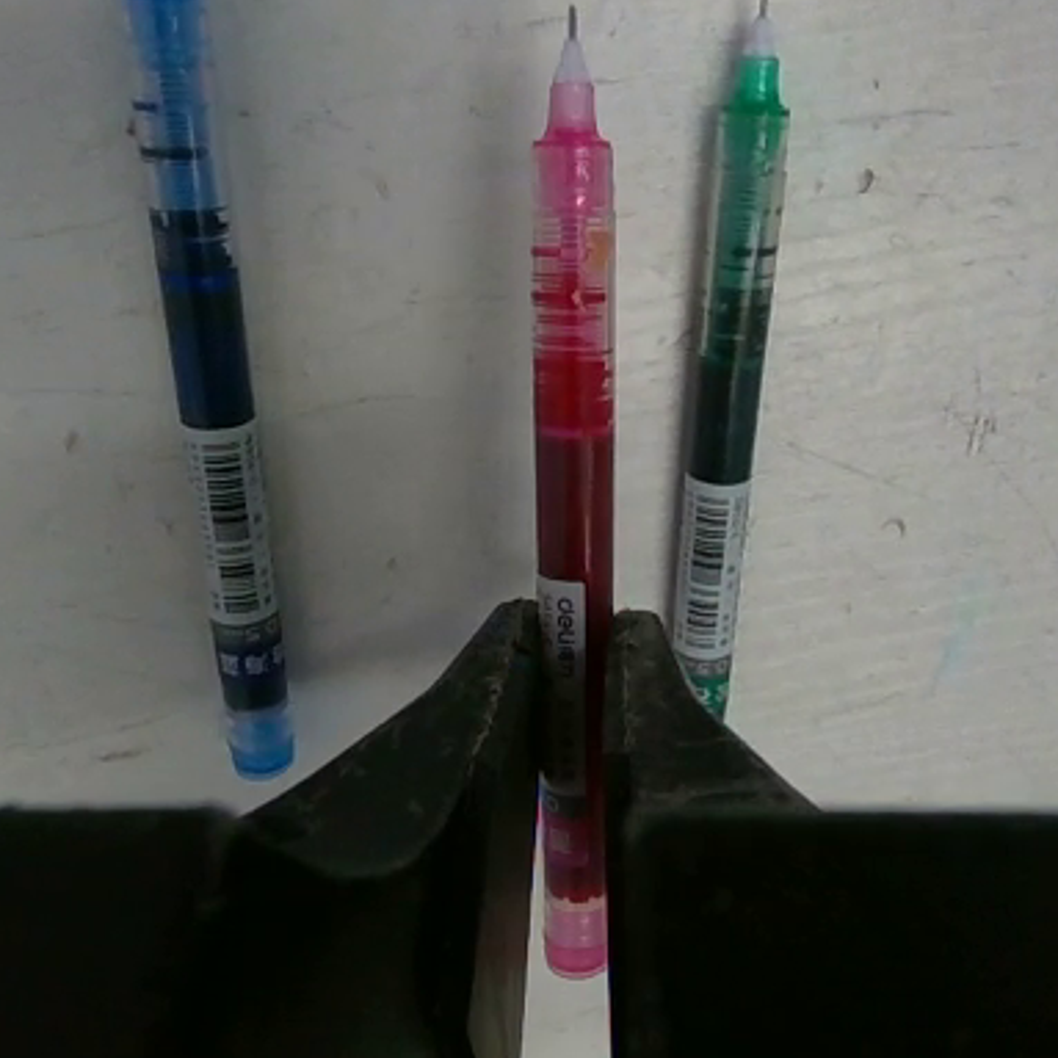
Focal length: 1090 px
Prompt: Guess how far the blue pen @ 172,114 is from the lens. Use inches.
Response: It's 4.9 inches away.

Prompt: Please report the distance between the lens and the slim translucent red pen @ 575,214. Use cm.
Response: Approximately 12.1 centimeters.

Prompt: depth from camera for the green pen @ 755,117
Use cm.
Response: 13.7 centimeters, roughly.

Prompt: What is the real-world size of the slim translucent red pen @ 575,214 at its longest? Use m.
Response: Approximately 0.127 meters.

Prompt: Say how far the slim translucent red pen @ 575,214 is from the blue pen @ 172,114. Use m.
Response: About 0.049 meters apart.

